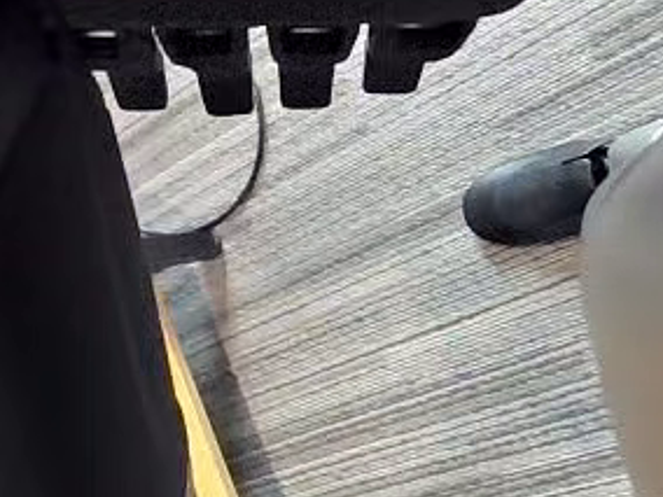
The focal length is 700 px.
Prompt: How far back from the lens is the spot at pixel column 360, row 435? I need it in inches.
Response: That's 25.1in.

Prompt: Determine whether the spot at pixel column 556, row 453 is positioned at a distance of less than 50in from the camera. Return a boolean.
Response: true

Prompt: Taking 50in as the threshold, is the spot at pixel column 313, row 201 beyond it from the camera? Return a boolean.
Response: false

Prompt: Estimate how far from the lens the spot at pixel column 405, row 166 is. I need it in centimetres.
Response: I'd estimate 60.4cm.

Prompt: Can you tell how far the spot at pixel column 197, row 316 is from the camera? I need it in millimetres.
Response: 694mm.

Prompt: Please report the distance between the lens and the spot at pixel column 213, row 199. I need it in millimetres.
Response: Approximately 680mm.

